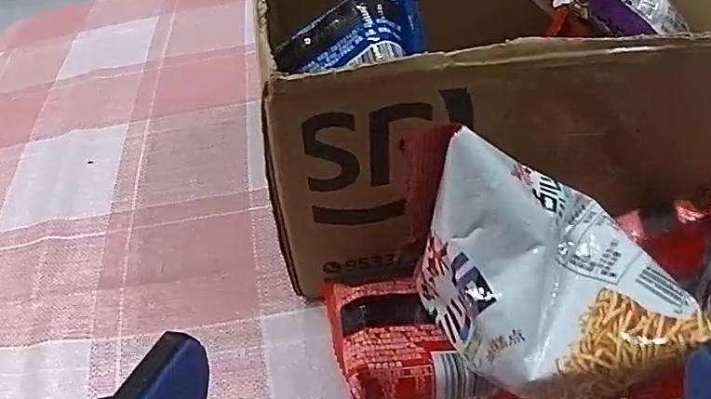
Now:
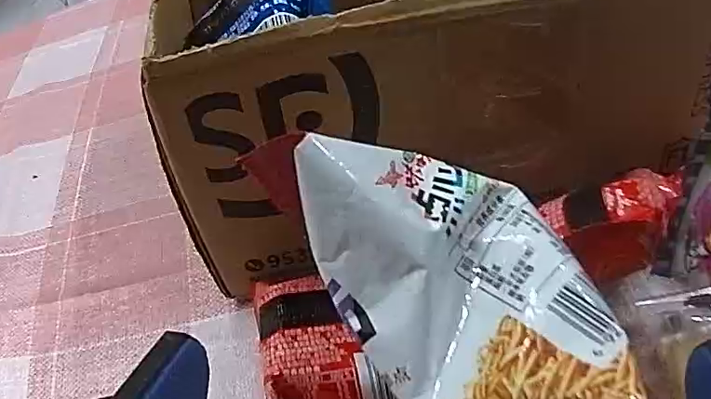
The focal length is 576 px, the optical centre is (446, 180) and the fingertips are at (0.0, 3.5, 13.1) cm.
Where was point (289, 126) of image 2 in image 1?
[392, 147]
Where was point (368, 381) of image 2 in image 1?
[444, 376]
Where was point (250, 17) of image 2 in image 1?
[354, 40]
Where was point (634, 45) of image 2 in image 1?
[684, 96]
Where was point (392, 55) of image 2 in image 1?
[491, 92]
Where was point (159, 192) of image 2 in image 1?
[227, 189]
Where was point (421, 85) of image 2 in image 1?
[511, 119]
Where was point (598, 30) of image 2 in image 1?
[663, 83]
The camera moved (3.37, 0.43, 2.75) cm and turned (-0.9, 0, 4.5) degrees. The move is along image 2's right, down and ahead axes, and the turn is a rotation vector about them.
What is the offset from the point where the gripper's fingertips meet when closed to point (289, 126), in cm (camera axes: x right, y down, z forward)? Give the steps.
Same point in image 1: (392, 147)
Lens distortion: small
With the camera's turn undone = (392, 147) rotated by (0.9, 0, -4.5) degrees = (389, 142)
Disparity in x = 389 - 289 = 100 px
Pixels from centre = 389 - 446 = -57 px
Depth = (focal length · move right - pixels from centre · move ahead) / disparity = (576 · 3.37 - (-57) · 2.75) / 100 = (1941.12 - (-156.75)) / 100 = 2097.87 / 100 = 21.0 cm
Right of the camera ≈ -5.9 cm
Down from the camera ≈ -2.0 cm
From the fingertips = (right, down, depth) - fingertips = (-5.9, -2.0, 21.0) - (0.0, 3.5, 13.1) = (-5.9, -5.5, 7.9) cm
Between the fingers? no
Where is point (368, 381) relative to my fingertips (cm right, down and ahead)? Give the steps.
Same point in image 1: (444, 376)
Lens distortion: small
With the camera's turn undone = (444, 376) rotated by (0.9, 0, -4.5) degrees = (459, 366)
Disparity in x = 459 - 368 = 91 px
Pixels from centre = 459 - 446 = 13 px
Depth = (focal length · move right - pixels from centre · move ahead) / disparity = (576 · 3.37 - 13 · 2.75) / 91 = (1941.12 - 35.75) / 91 = 1905.37 / 91 = 20.9 cm
Right of the camera ≈ -3.0 cm
Down from the camera ≈ 7.7 cm
From the fingertips = (right, down, depth) - fingertips = (-3.0, 7.7, 20.9) - (0.0, 3.5, 13.1) = (-3.0, 4.2, 7.8) cm
Between the fingers? no
